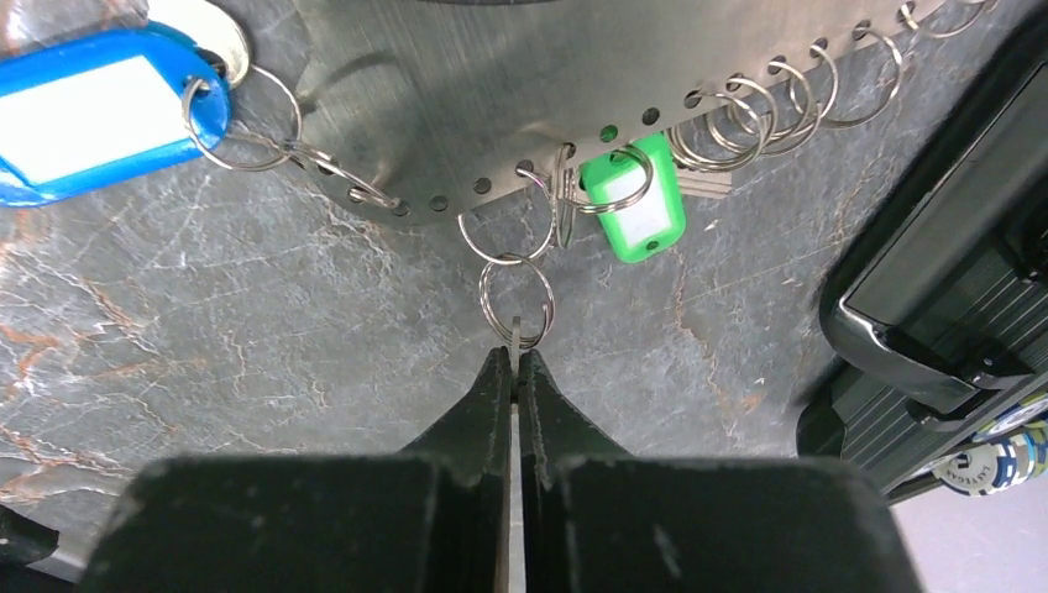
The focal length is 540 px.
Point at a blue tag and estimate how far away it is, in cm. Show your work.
Pixel: (93, 124)
Opposite edges: (83, 39), (123, 179)
Apparent size = √((123 - 83)² + (179 - 39)²) = 146 px
Actual size ≈ 2.3 cm
Depth = focal length × actual size / apparent size = 540 × 2.3 / 146 = 8.5 cm
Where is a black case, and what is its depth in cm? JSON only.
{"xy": [915, 309], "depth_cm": 18.5}
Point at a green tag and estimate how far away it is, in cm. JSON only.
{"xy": [642, 227], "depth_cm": 13.7}
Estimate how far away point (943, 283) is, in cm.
18.0
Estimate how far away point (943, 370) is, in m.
0.191
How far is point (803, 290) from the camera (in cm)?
20.6
